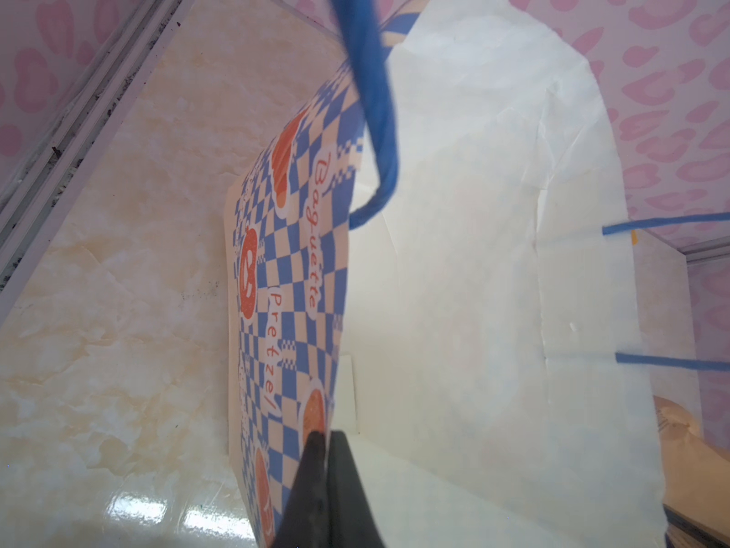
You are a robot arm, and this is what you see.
Q: Of the surface at [23, 245] and the surface at [304, 450], which is a longer way from the camera?
A: the surface at [23, 245]
Q: distance the surface at [23, 245] and the surface at [537, 336]
In m, please.
A: 0.499 m
Q: Which one is less deep in the scene, the surface at [629, 179] or the surface at [150, 381]?
A: the surface at [150, 381]
Q: Can you tell how far the surface at [537, 336] is from the camera (m)?
A: 0.244 m
Q: Estimate the camera's range to the surface at [444, 85]. In m, please.
A: 0.163 m
Q: How far is the surface at [564, 75] from where the picture was taken (m)?
A: 0.181 m
Q: Please determine how far apart the surface at [150, 381] and the surface at [629, 179] are. In m, please.
A: 0.894 m
Q: If you stretched a string from the surface at [304, 450] straight to the surface at [444, 85], how long would it be (m)?
A: 0.167 m
